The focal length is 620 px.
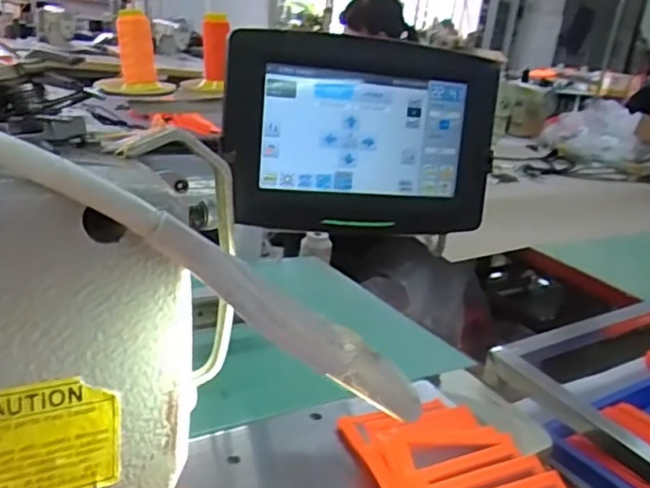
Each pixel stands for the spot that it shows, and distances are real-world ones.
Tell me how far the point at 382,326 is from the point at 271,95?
0.454 meters

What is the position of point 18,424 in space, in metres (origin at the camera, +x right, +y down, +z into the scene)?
(-0.083, 0.049, 0.168)

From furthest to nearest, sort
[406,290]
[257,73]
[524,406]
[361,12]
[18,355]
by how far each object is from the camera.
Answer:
[361,12]
[406,290]
[524,406]
[257,73]
[18,355]

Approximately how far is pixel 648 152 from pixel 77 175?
2442 millimetres

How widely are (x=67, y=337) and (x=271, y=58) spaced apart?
0.298 m

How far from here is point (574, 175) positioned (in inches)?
77.50

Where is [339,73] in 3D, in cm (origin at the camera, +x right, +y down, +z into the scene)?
(1.0, -12.0, 43.9)

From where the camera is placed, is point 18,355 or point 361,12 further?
point 361,12

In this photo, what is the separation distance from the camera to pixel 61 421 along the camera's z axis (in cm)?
17.5

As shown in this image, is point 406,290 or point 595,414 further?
point 406,290

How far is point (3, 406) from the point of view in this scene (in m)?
0.165

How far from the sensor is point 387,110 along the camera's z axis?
1.475 ft

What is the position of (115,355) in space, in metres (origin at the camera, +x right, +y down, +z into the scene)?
(-0.060, 0.032, 0.179)

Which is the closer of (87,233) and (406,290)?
(87,233)

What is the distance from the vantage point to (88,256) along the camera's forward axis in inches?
6.70

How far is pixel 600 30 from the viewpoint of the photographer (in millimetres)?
2321

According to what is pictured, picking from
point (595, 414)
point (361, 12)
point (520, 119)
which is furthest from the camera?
point (520, 119)

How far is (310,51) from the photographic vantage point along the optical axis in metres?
0.428

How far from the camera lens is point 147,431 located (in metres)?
0.191

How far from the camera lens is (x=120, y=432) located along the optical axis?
0.187m

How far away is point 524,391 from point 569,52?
86.41 inches

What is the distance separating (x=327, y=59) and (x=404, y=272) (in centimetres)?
91.2

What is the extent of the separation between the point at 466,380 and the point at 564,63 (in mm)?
2212
